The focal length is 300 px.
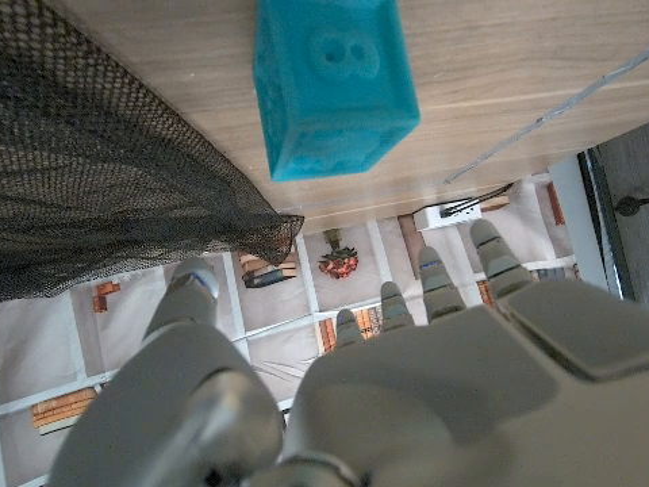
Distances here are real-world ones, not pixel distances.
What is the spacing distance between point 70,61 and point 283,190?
0.240m

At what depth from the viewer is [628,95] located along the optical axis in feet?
0.938

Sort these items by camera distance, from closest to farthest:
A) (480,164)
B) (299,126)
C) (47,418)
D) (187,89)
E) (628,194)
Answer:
(299,126) → (187,89) → (480,164) → (47,418) → (628,194)

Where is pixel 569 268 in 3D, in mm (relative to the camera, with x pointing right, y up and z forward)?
(617, -58, 742)

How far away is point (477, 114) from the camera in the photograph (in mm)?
260

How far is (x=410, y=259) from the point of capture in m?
0.736

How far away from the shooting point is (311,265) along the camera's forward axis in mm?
711

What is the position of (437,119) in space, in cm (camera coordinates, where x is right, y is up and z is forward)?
(9.5, 9.5, 25.2)

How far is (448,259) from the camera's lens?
0.756 meters

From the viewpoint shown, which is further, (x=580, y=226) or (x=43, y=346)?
(x=580, y=226)

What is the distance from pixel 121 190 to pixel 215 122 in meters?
0.129

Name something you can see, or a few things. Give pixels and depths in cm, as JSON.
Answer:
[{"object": "blue block", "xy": [334, 84], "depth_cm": 10.9}]

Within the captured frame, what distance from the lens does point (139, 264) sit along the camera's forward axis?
0.466m

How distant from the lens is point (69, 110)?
6.03 inches

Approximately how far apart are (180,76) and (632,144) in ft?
6.513

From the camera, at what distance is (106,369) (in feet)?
2.149

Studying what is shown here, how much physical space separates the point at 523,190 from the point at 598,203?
1.215m

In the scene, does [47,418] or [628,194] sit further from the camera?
[628,194]
